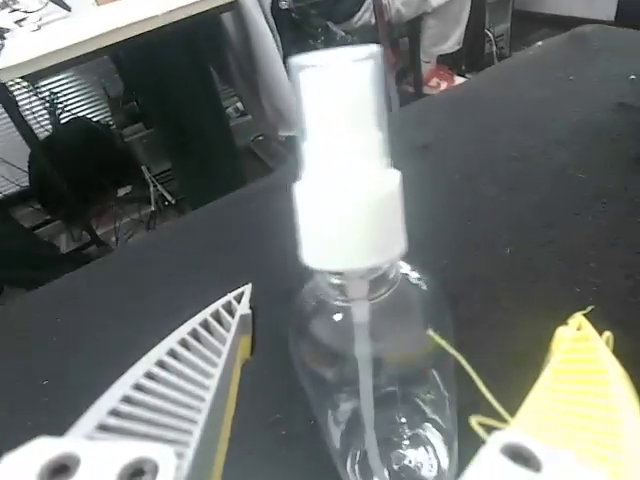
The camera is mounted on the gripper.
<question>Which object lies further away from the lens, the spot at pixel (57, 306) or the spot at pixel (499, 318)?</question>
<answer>The spot at pixel (57, 306)</answer>
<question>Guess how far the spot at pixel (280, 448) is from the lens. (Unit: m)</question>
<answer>Approximately 0.194 metres</answer>
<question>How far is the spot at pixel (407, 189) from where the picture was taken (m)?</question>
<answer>Approximately 0.327 metres</answer>
